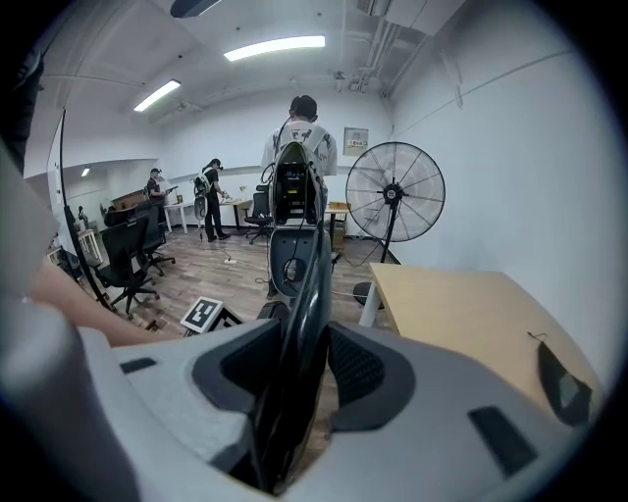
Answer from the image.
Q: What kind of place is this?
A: It is an indoor workspace with white walls, desks and office chairs.
Q: Need depth of pixel [359, 224] from the camera.
A: 127 cm or so.
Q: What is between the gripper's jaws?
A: A dark, glossy, upright object is between the gripper's jaws.
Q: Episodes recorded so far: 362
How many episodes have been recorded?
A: 362 episodes
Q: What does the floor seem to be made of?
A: The floor seems to be made of wood or wood-look planks.
